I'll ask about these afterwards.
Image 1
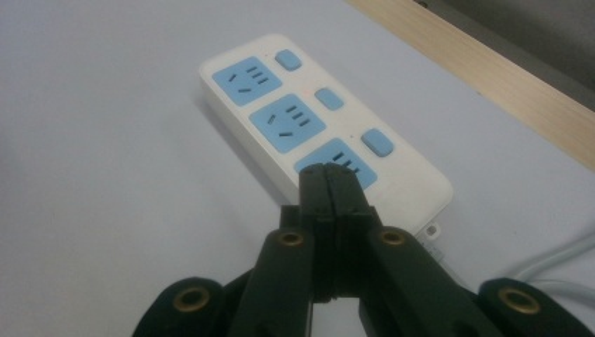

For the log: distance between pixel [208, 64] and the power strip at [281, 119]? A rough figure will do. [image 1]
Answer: Around 7 cm
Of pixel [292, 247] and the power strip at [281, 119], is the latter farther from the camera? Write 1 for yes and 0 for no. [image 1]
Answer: 1
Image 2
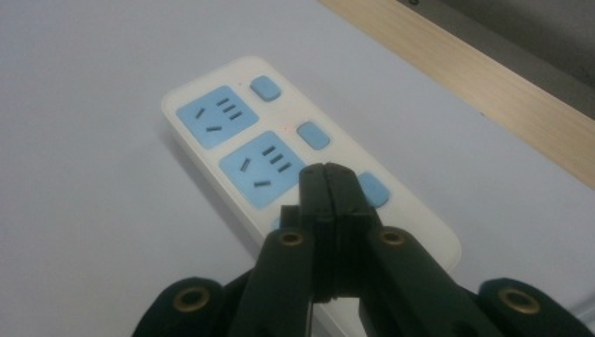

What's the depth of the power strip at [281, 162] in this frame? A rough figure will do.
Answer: Around 16 cm
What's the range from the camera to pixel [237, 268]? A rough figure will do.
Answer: Around 16 cm
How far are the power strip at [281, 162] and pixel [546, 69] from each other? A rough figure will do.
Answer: Around 169 cm
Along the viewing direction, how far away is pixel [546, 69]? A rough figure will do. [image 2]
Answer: Around 135 cm
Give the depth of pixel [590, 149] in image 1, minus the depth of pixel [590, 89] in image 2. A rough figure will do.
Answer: -106 cm
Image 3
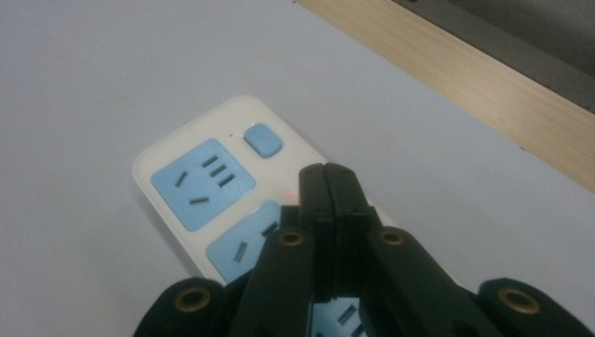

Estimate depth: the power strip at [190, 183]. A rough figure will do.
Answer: Around 13 cm
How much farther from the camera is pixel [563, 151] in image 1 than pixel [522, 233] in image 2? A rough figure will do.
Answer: 5 cm
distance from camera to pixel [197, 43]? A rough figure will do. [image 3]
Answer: Around 22 cm
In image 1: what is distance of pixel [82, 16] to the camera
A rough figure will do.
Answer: Around 26 cm
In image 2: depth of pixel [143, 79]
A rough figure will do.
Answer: Around 22 cm
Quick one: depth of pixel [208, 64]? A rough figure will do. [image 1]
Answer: Around 20 cm
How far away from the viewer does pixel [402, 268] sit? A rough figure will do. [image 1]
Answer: Around 6 cm
